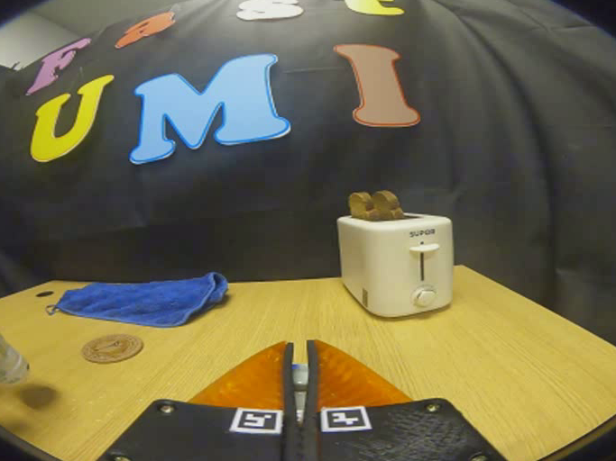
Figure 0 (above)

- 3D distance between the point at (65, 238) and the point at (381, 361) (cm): 80.0
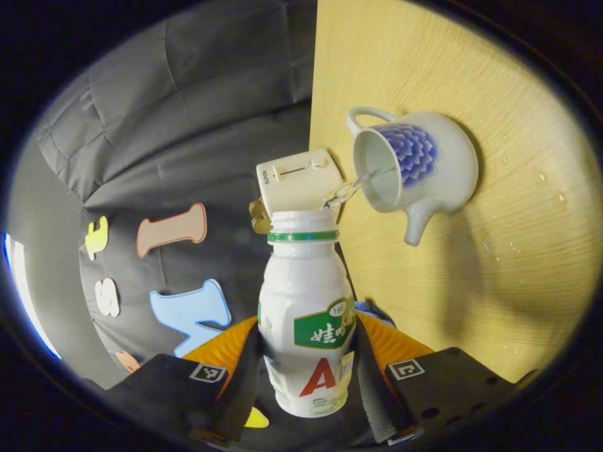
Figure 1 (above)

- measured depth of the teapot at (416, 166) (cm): 9.6
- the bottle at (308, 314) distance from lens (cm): 9.0
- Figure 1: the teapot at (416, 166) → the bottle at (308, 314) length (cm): 10.6
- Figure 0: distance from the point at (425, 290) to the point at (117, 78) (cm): 86.3
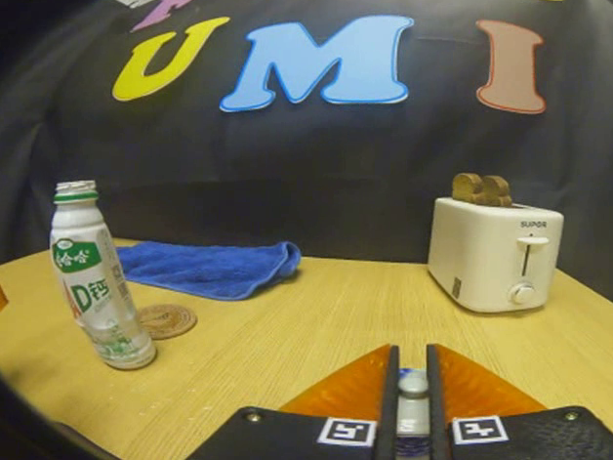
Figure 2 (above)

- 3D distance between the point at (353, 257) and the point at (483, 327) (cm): 30.4
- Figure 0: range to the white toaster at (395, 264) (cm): 32.8
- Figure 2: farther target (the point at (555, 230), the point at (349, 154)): point at (349, 154)
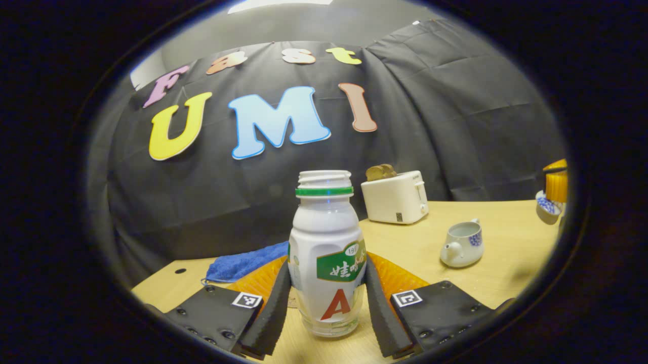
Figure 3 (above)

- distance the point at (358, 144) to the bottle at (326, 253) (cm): 66.9
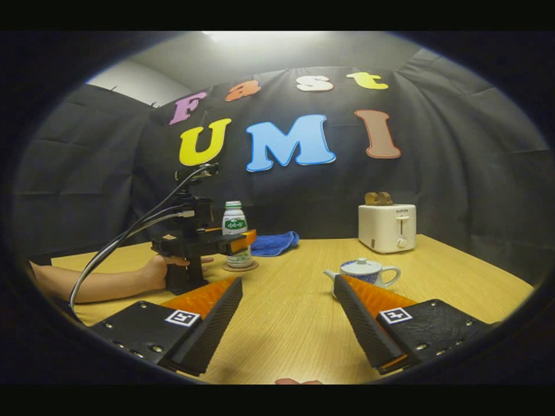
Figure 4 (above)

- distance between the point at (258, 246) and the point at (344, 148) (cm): 52.5
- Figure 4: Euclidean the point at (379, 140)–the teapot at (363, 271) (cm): 65.1
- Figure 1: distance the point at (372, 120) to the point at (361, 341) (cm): 27.1
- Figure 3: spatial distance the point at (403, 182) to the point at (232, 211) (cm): 58.5
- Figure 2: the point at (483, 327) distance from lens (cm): 26.4
